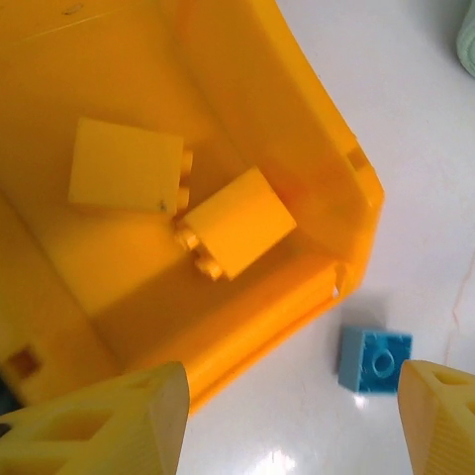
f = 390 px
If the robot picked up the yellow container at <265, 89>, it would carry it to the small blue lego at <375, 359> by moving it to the right in the frame.
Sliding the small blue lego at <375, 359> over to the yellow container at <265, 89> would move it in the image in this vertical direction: up.
